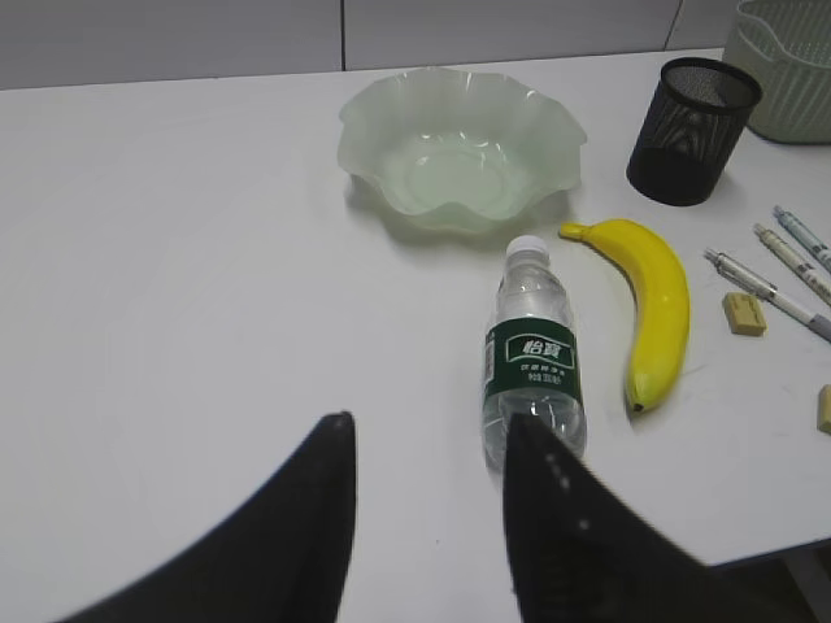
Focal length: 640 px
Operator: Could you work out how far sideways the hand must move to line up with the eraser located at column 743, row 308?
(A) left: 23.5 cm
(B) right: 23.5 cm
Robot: B
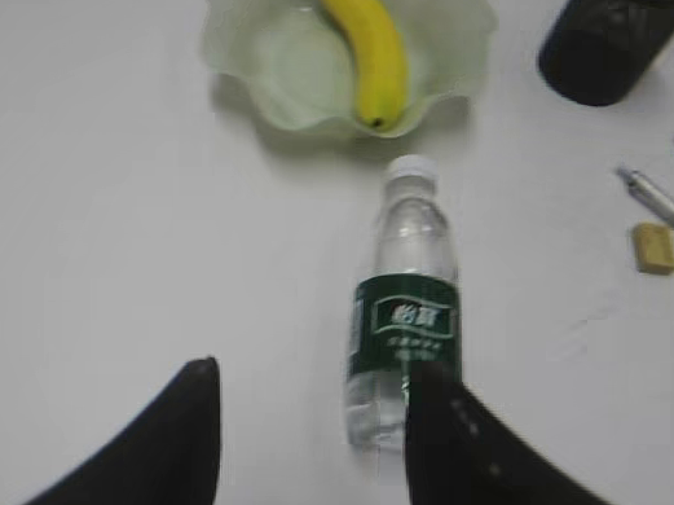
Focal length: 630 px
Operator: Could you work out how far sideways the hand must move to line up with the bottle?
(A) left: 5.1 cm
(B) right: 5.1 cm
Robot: B
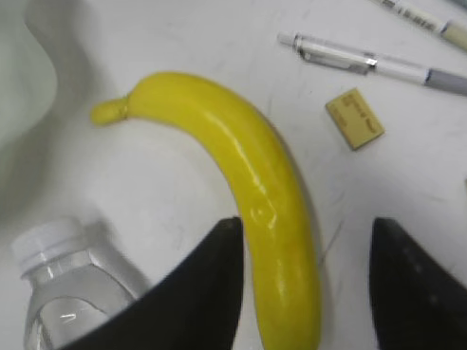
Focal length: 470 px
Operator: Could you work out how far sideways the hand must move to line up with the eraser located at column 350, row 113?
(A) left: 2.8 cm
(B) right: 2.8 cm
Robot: B
